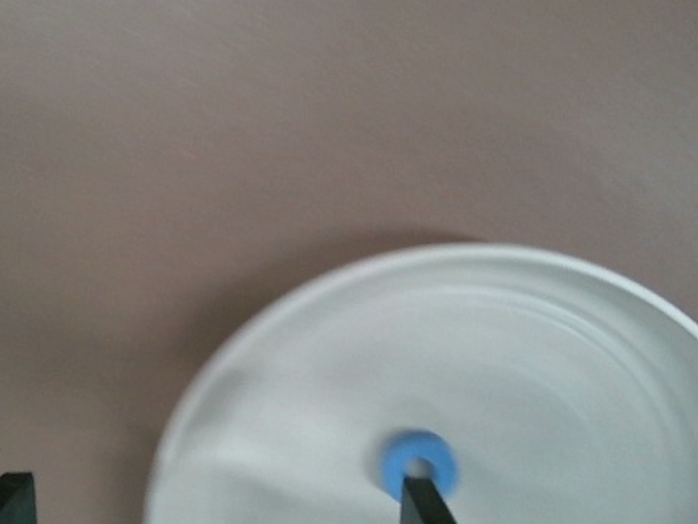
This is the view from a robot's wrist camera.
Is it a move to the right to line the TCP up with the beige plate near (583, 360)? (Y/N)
Y

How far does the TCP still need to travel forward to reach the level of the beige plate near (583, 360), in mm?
approx. 37 mm

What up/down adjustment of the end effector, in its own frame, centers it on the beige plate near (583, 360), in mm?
up: 25 mm

